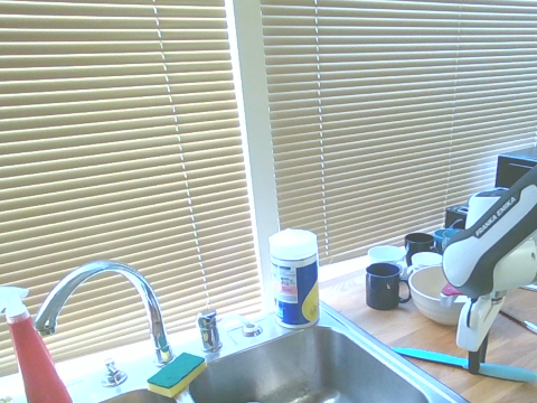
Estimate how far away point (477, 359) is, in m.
0.83
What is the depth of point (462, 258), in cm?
63.1
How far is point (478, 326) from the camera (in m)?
0.73
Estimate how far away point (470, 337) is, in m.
0.74
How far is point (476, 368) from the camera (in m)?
0.85
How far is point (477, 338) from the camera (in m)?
0.74
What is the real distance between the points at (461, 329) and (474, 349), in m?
0.04
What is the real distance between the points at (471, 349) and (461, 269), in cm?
18.5
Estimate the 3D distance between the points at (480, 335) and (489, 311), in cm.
6.6
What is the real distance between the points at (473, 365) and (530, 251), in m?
0.30
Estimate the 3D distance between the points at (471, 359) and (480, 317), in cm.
14.8
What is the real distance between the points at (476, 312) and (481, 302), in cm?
3.4
